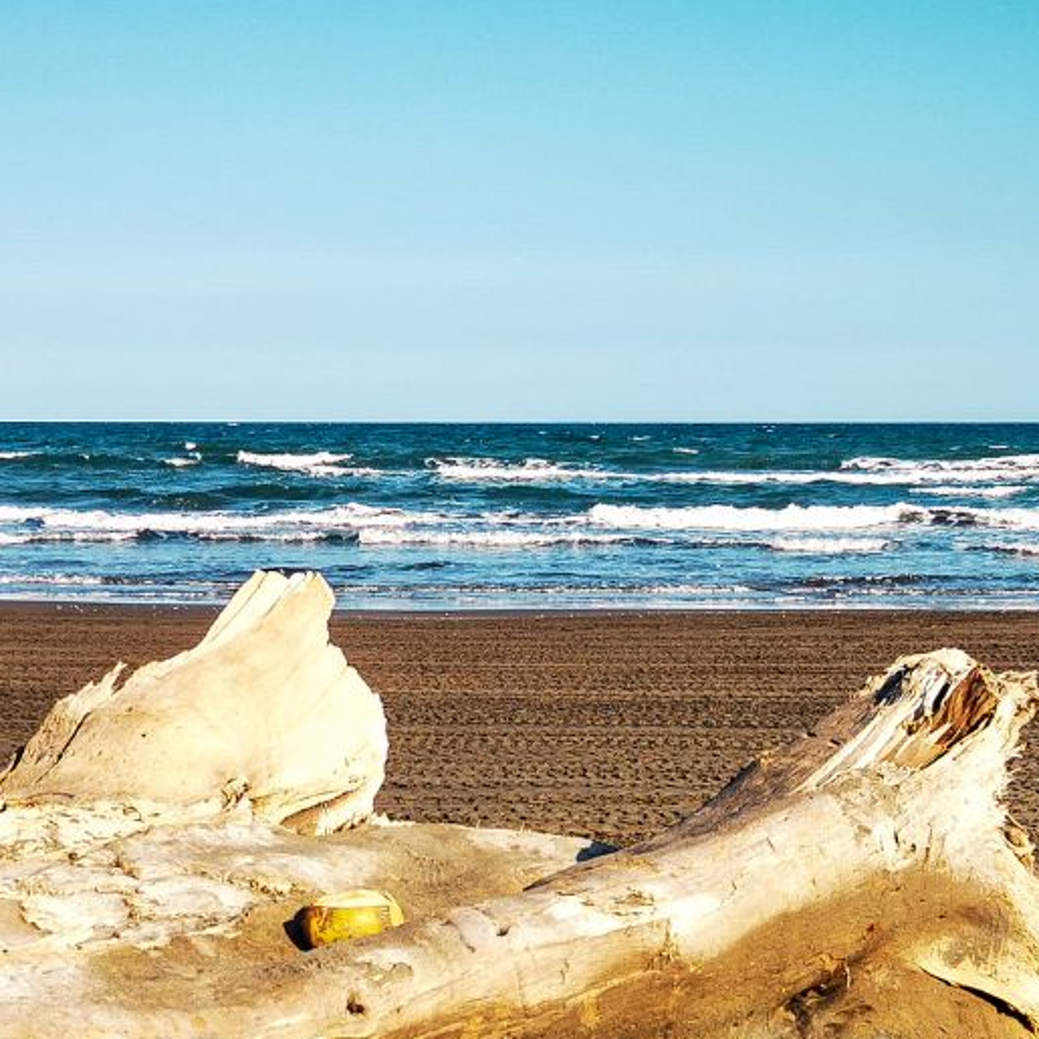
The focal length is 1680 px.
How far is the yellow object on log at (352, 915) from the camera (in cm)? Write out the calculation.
Opposite edges: (300, 928), (398, 904)
True span ≈ 22.0 cm
Apparent span = √((398 − 300)² + (928 − 904)²) = 101 px
Depth = focal length × true span ÷ apparent span = 1680 × 22.0 ÷ 101 = 365.9 cm
